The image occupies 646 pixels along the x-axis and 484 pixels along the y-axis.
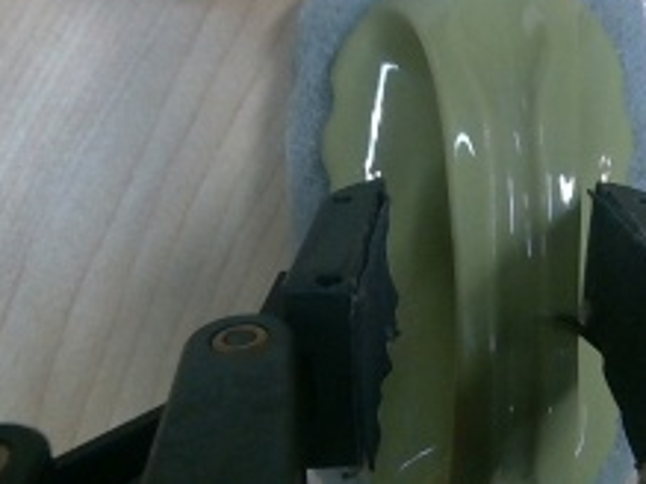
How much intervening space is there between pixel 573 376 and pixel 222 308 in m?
0.090

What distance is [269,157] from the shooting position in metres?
0.153

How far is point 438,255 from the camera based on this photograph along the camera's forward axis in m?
0.104

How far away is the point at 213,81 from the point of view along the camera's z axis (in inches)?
5.97

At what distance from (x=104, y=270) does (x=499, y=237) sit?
103 millimetres

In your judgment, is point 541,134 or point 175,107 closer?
point 541,134

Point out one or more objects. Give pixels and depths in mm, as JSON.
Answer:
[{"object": "olive-green scrubber", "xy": [485, 51], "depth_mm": 93}]

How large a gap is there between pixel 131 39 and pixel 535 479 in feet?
0.410

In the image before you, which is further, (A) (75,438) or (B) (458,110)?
(A) (75,438)

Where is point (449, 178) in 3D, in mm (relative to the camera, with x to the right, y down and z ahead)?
(19, -9, 93)

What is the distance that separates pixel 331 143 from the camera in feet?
0.391

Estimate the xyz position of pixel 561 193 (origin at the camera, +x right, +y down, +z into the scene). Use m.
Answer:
(0.037, -0.007, 0.094)

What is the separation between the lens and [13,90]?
0.156 m

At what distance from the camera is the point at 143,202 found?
158 millimetres

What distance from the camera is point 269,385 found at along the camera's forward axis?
66 mm

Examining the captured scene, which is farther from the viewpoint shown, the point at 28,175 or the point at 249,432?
the point at 28,175

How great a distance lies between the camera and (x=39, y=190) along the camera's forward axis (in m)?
0.160
